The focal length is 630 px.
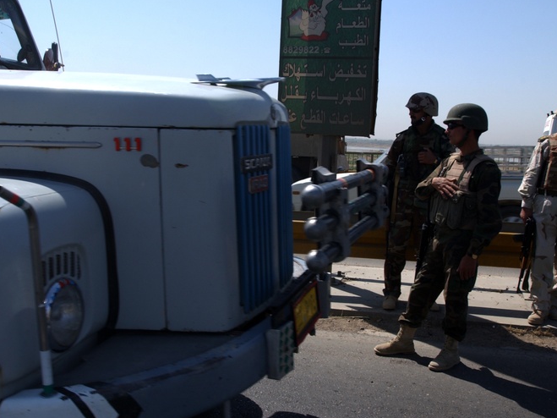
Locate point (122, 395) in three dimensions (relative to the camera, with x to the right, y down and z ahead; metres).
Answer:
(-0.52, 0.62, 2.12)

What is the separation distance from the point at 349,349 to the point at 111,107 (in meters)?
3.03

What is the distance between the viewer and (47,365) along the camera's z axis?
6.69ft

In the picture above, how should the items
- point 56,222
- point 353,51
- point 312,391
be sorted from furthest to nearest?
1. point 353,51
2. point 312,391
3. point 56,222

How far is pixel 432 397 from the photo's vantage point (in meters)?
4.01

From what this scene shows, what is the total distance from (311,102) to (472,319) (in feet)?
9.59

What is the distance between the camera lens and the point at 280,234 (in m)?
3.05

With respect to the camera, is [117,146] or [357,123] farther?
[357,123]

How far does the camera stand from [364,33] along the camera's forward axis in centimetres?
666

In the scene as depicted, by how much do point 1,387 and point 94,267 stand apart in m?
0.54

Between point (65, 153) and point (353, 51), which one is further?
point (353, 51)

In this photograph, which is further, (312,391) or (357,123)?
(357,123)

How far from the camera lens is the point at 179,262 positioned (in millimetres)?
2562

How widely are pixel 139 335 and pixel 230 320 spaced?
1.23ft

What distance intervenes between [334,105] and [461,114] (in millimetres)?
2831

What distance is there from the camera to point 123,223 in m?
2.54

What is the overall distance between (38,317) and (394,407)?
2502 millimetres

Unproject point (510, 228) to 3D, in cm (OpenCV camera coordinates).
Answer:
(350, 30, 951)

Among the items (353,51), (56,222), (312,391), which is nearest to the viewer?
(56,222)

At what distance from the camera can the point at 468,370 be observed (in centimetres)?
448

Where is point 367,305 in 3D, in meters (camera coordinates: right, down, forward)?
(0.83, 0.89, 5.91)

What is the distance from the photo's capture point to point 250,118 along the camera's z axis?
268 cm

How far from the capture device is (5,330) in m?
2.04
